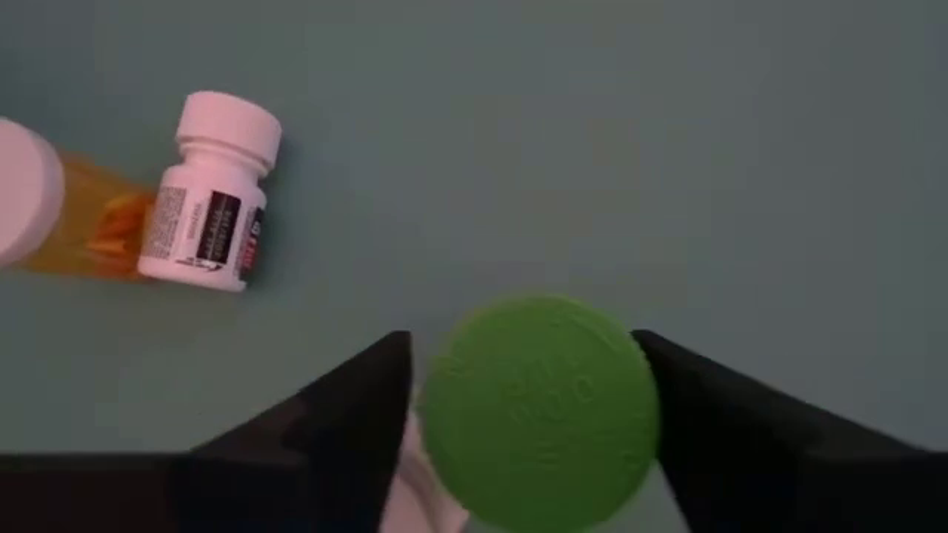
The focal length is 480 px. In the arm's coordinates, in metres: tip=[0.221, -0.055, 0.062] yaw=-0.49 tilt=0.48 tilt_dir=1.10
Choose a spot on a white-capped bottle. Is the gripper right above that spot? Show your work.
White-capped bottle: pixel (202, 239)
Where the gripper would land: (522, 354)
Offset right in the picture ≈ -0.107 m
Offset up in the picture ≈ 0.038 m
Picture right, in the arm's axes = (cos(yaw), sin(yaw)) = (cos(-0.49), sin(-0.49)) = (0.882, -0.471)
Picture up, in the arm's axes = (-sin(yaw), cos(yaw)) = (0.471, 0.882)
Move = offset right · picture right + offset up · picture up = -0.107 · (0.882, -0.471) + 0.038 · (0.471, 0.882) = (-0.076, 0.084) m
Goal = tip + move = (0.221, -0.055) + (-0.076, 0.084) = (0.145, 0.029) m
Distance to move = √((-0.076)² + 0.084²) = 0.113 m
Lined up (within 0.02 m)? 0.113 ≥ 0.02, so no
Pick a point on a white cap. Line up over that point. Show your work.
White cap: pixel (31, 168)
Where the gripper would land: (522, 354)
Offset right in the picture ≈ -0.135 m
Offset up in the picture ≈ 0.051 m
Picture right, in the arm's axes = (cos(yaw), sin(yaw)) = (cos(-0.49), sin(-0.49)) = (0.882, -0.471)
Picture up, in the arm's axes = (-sin(yaw), cos(yaw)) = (0.471, 0.882)
Move = offset right · picture right + offset up · picture up = -0.135 · (0.882, -0.471) + 0.051 · (0.471, 0.882) = (-0.095, 0.109) m
Goal = tip + move = (0.221, -0.055) + (-0.095, 0.109) = (0.126, 0.054) m
Distance to move = √((-0.095)² + 0.109²) = 0.145 m
Already lined up (within 0.02 m)? 0.145 ≥ 0.02, so no
